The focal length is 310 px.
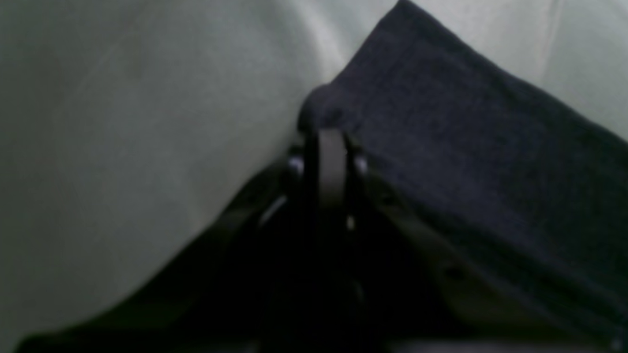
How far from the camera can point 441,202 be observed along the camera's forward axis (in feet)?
0.53

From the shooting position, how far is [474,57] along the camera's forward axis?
0.632ft

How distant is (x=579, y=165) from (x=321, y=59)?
162mm

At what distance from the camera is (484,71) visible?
0.620ft

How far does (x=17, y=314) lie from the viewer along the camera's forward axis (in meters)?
0.14

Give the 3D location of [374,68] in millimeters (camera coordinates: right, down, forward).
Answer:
(37, -65, 186)

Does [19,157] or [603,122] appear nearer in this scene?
[19,157]

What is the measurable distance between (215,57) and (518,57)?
0.20 m

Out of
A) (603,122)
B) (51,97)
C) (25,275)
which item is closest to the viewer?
(25,275)

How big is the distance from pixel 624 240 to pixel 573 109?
80 mm

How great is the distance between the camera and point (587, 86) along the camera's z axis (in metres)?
0.21

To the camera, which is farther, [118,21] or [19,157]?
[118,21]

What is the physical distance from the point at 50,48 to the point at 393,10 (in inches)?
8.36

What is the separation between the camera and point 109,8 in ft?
0.63

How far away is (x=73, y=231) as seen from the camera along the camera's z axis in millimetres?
149

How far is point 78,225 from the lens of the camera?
150 mm

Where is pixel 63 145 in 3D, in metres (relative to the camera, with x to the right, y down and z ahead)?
(-0.129, -0.016, 0.162)
